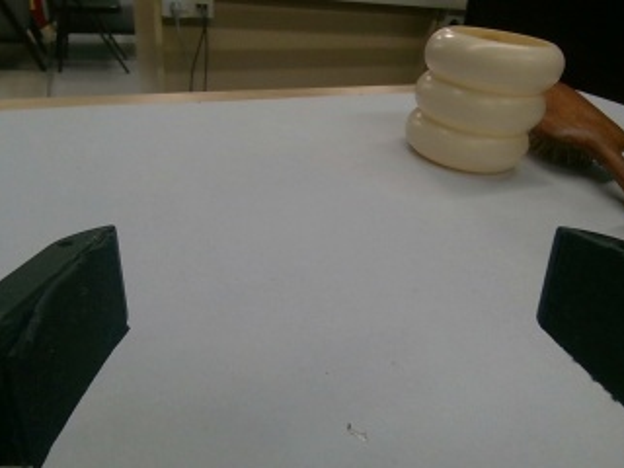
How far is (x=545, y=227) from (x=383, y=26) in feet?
5.539

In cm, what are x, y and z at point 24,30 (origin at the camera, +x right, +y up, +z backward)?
(-197.5, 140.1, -276.8)

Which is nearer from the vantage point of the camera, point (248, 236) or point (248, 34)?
point (248, 236)

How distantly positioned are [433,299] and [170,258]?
0.452 ft

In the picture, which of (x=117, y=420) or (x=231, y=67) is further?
(x=231, y=67)

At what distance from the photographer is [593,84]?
1.201m

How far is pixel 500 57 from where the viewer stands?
12.15 inches

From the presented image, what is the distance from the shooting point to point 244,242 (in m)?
0.239

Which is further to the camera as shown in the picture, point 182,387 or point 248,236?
point 248,236

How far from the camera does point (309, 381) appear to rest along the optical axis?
16.8cm

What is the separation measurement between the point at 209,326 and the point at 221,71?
1.560m

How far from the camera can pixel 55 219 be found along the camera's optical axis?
0.235 meters

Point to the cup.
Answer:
(482, 96)

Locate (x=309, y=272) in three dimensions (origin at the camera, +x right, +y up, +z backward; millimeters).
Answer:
(-2, -20, -225)

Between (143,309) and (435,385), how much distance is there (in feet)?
0.426

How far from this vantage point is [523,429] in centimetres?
16.3

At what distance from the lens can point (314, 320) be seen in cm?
19.6

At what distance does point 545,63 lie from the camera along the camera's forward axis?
1.023ft
